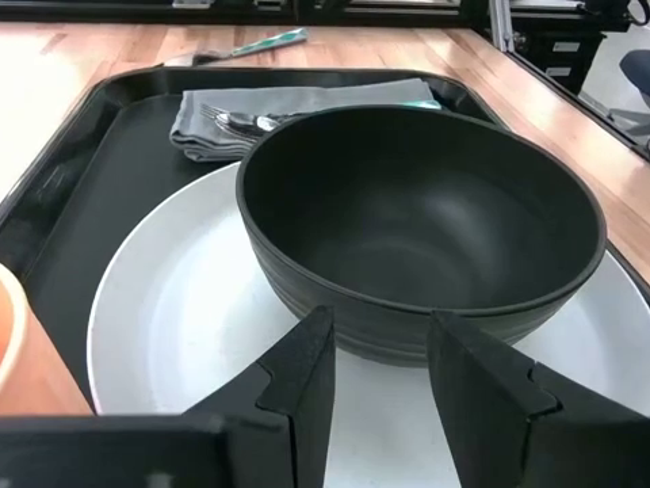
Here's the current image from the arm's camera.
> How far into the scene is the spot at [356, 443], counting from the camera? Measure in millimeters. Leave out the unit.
176
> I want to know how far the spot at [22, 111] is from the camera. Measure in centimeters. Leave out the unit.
41.4
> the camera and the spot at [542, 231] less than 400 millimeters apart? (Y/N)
Y.
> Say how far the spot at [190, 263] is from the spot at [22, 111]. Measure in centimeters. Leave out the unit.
29.5
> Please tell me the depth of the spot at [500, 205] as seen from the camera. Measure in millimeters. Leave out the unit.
226
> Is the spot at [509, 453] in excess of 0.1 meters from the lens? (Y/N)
N.
